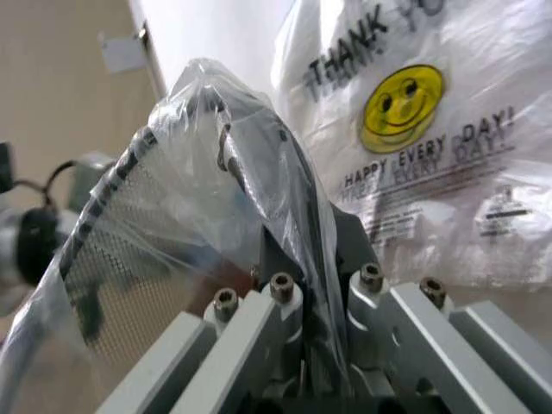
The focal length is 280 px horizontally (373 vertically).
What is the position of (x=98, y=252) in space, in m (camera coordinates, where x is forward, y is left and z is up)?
(0.199, 0.125, -0.023)

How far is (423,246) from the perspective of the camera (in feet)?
1.225

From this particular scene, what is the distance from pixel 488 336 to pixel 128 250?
203 mm

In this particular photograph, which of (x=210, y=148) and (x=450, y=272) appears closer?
(x=210, y=148)

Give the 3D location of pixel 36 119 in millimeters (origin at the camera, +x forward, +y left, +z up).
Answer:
(1767, 1513, 429)

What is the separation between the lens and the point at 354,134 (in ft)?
1.391

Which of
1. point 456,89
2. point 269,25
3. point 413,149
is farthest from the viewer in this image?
point 269,25

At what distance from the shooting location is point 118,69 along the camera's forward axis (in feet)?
6.961

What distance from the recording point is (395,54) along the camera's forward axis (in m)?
0.356

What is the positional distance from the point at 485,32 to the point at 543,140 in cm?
9.8

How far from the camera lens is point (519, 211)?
0.936 ft

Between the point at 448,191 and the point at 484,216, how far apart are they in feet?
0.141

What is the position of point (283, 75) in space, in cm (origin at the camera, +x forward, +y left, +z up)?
(48.0, -1.7, 17.2)

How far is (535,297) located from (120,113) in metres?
2.373

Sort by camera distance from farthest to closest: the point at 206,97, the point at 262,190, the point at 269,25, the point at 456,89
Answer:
the point at 269,25 > the point at 456,89 > the point at 206,97 > the point at 262,190

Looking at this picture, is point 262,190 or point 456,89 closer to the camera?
point 262,190

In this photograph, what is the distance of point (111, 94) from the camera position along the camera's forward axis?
206.5cm

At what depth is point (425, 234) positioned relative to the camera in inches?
14.59

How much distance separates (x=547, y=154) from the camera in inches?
10.42

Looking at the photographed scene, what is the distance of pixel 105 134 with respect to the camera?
79.11 inches

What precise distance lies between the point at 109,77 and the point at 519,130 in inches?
95.01

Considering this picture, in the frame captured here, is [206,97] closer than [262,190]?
No

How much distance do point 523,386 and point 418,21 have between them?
353 mm
